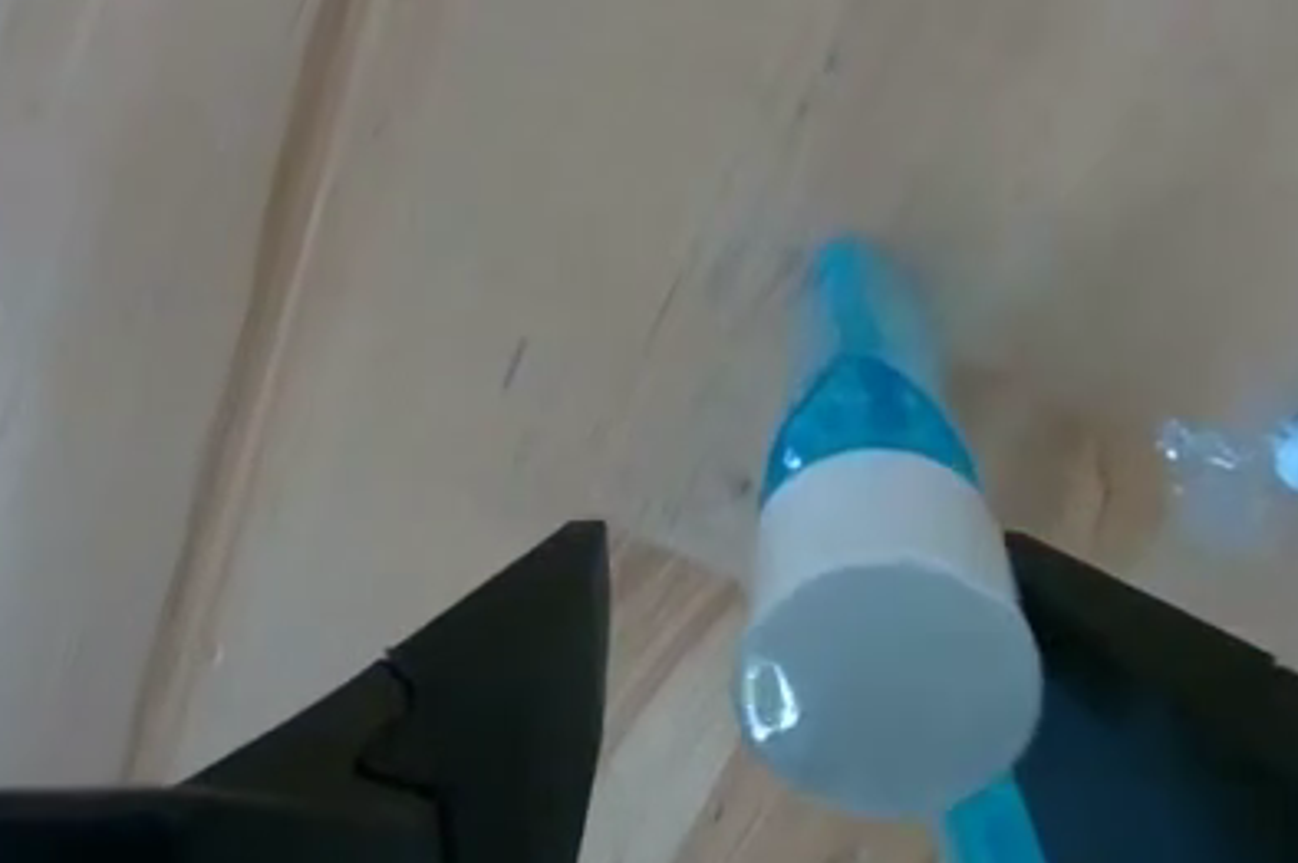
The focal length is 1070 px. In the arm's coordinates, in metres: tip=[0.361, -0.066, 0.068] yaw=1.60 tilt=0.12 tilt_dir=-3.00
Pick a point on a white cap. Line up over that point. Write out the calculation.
White cap: at (891, 653)
Where the gripper would land: (796, 572)
Gap right in the picture ≈ 0.004 m
Gap up in the picture ≈ 0.007 m (as if seen from straight overhead; perspective puts the point's pixel below the landing spot)
Picture right, in the arm's axes = (cos(yaw), sin(yaw)) = (cos(1.60), sin(1.60)) = (-0.029, 1.000)
Picture up, in the arm's axes = (-sin(yaw), cos(yaw)) = (-1.000, -0.029)
Move = gap right × picture right + gap up × picture up = 0.004 × (-0.029, 1.000) + 0.007 × (-1.000, -0.029) = (-0.007, 0.004) m
Goal = tip + move = (0.361, -0.066) + (-0.007, 0.004) = (0.354, -0.062) m
Distance to move = √((-0.007)² + 0.004²) = 0.008 m
Lined up before the move (within 0.02 m)? 0.008 < 0.02, so yes
